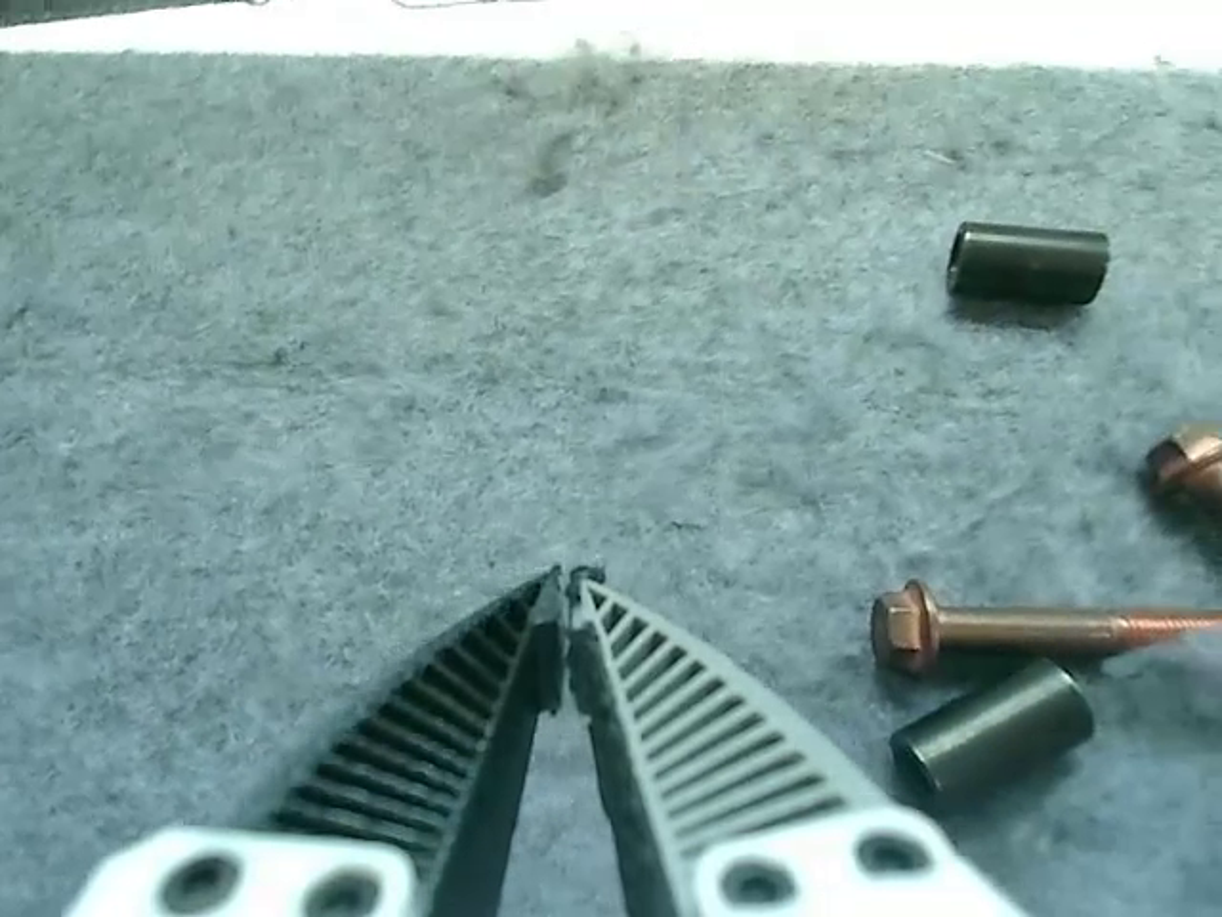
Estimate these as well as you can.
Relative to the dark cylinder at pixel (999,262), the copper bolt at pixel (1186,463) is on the right in the image.
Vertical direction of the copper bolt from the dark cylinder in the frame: down
